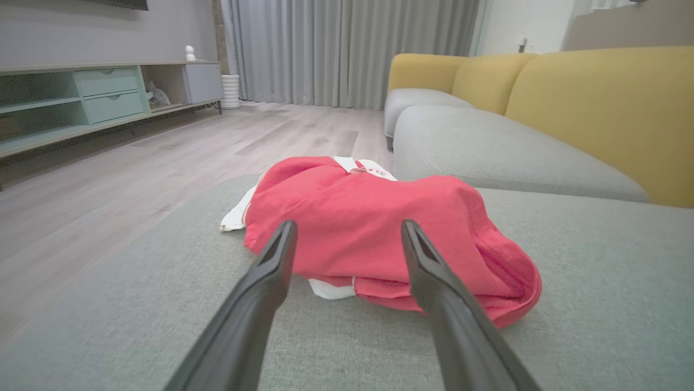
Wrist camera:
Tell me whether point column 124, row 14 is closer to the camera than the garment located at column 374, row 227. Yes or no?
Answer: No
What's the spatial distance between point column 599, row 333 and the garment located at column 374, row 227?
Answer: The distance is about 19.0 centimeters.
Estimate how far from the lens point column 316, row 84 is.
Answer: 344.1 centimeters.
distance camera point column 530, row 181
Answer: The depth is 59.7 centimeters.
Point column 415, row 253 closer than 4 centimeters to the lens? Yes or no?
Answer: No
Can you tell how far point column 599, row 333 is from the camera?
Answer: Around 19.1 centimeters.
